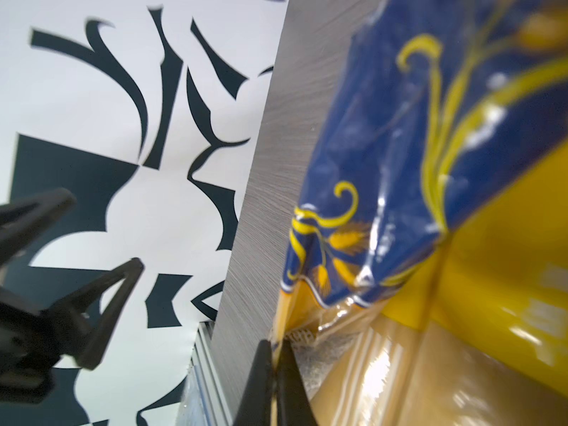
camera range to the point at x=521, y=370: 0.096 m.
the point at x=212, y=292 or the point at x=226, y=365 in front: The point at x=226, y=365.
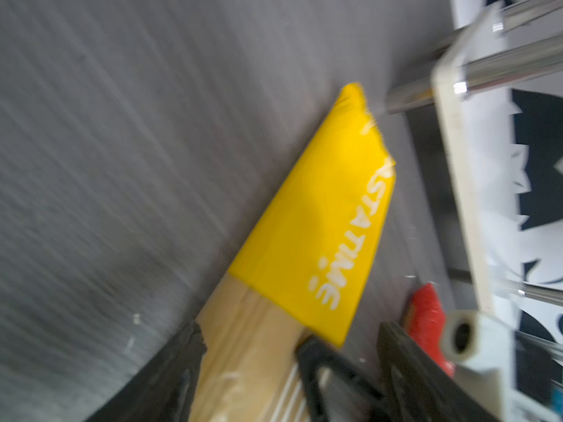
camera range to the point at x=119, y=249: 0.104 m.
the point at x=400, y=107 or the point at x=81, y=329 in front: The point at x=81, y=329.
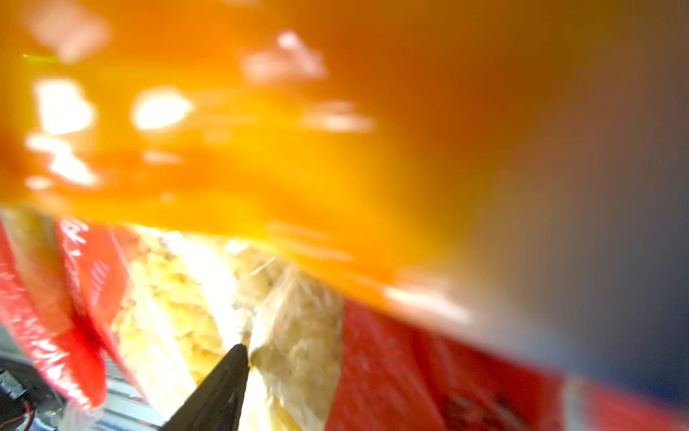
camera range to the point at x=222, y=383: 0.076 m.
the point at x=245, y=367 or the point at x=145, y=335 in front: The point at x=245, y=367.
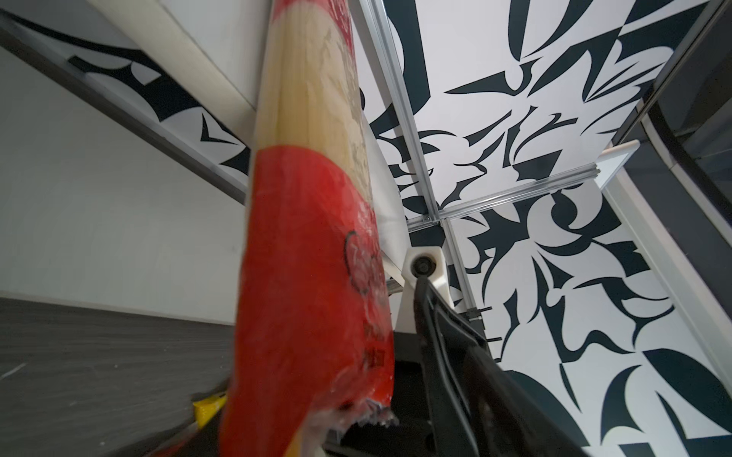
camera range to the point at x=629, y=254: 0.713 m.
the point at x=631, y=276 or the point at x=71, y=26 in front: The point at x=71, y=26.
